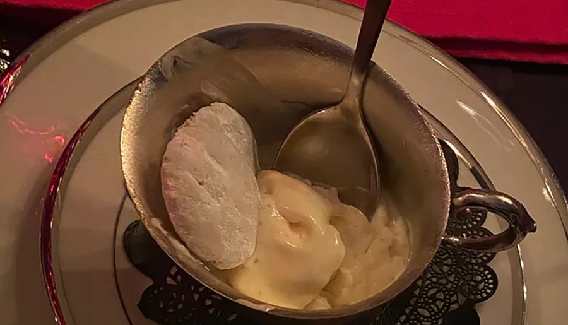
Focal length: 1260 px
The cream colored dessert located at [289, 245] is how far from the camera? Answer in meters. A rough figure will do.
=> 0.41 m
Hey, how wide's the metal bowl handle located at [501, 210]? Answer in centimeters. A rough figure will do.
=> 2 cm
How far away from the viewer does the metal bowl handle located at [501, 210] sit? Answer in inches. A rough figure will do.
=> 16 in
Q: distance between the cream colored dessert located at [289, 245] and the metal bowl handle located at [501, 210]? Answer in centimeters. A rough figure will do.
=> 7 cm
